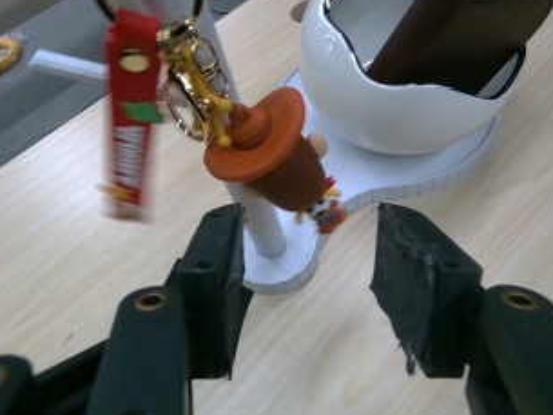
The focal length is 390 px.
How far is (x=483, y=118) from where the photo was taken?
21.6 centimetres

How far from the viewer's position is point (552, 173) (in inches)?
9.85

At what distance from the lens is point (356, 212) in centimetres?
25.8

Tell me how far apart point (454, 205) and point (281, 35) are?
0.843ft

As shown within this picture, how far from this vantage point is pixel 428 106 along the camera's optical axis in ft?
0.658

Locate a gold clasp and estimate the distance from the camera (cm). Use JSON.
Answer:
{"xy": [194, 75], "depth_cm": 13.1}

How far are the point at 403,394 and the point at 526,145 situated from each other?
186 millimetres

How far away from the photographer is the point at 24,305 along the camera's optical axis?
26.3 centimetres

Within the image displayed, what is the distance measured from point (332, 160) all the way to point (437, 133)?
2.81 inches

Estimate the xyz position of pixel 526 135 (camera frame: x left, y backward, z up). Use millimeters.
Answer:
(-173, -269, 50)

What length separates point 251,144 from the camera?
0.143m

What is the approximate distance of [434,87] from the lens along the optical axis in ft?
0.633

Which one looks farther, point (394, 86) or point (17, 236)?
point (17, 236)

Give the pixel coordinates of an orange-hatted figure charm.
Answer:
(276, 165)

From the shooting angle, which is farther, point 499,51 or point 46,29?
point 46,29

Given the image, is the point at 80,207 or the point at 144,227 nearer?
the point at 144,227

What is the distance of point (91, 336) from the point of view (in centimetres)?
24.2

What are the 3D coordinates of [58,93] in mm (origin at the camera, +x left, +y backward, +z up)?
(895, -1617, 471)

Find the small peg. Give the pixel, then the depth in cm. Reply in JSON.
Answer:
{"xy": [71, 67], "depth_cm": 13.4}

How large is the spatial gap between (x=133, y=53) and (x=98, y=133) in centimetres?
25.3

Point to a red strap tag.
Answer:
[129,116]
